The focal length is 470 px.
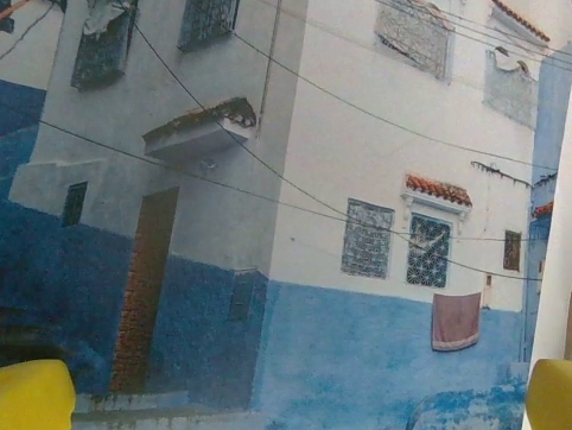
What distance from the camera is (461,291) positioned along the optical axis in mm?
147

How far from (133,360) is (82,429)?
1.6 cm

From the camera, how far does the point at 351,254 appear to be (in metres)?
0.126

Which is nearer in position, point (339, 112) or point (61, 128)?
point (61, 128)

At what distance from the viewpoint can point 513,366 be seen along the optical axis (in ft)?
0.533

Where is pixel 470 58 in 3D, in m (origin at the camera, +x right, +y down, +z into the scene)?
(0.058, -0.049, 0.144)

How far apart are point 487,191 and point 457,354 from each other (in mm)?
53

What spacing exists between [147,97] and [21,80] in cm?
2.3

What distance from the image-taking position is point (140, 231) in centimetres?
9.9

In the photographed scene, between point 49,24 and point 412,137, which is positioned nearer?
point 49,24

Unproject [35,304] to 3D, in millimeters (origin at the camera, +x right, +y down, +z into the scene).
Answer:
(-49, 17, 90)

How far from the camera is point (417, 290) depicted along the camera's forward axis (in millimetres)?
138

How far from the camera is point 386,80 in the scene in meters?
0.128

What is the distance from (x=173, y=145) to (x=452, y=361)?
10.9 centimetres

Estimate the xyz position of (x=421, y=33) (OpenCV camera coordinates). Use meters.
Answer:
(0.040, -0.053, 0.134)

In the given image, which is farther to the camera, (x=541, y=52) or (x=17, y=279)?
(x=541, y=52)

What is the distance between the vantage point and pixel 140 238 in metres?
0.099

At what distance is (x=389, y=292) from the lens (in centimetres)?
13.3

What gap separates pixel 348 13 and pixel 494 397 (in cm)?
13.2

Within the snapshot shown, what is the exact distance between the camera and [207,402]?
0.355 feet

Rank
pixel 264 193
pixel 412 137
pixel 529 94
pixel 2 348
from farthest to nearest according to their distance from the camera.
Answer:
pixel 529 94
pixel 412 137
pixel 264 193
pixel 2 348

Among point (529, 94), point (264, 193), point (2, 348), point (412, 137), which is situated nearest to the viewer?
point (2, 348)

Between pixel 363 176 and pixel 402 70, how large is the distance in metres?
0.033
